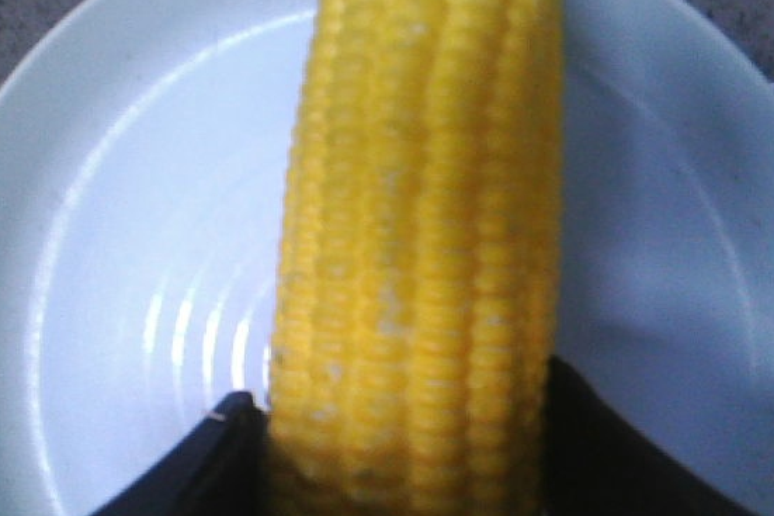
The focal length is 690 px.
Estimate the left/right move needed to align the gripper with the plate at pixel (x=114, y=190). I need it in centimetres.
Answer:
Estimate: 6.6 centimetres left.
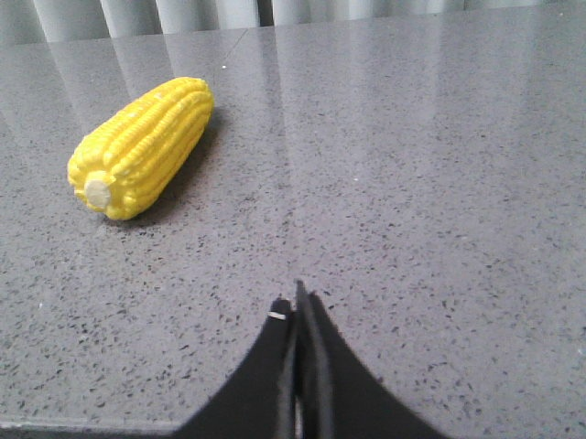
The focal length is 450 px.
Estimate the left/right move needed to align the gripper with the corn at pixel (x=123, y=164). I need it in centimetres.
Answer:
Estimate: 9.1 centimetres left.
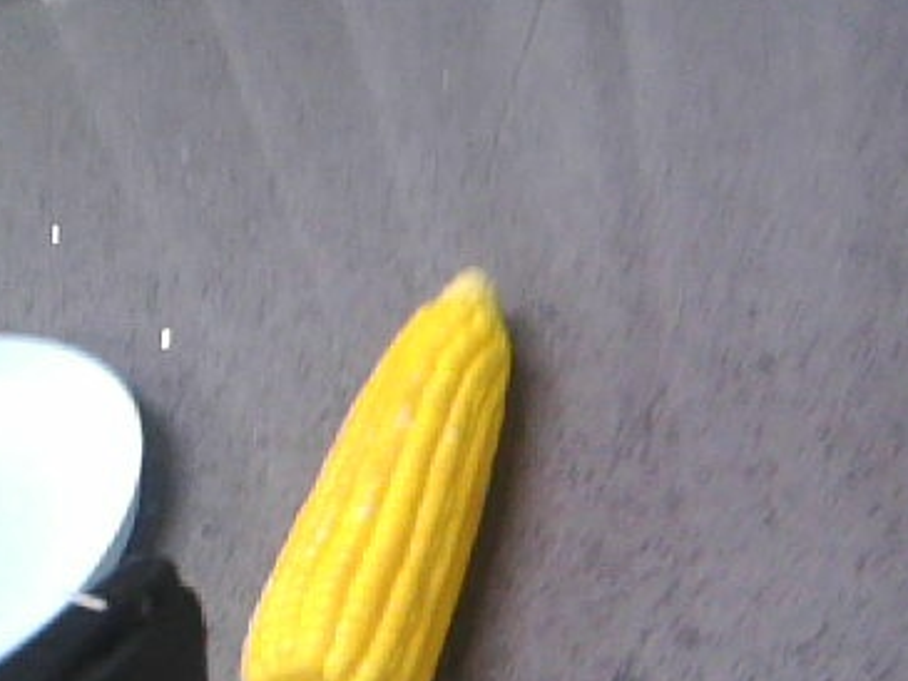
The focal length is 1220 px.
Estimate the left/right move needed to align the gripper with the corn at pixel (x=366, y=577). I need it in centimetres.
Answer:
Estimate: 5.7 centimetres left.
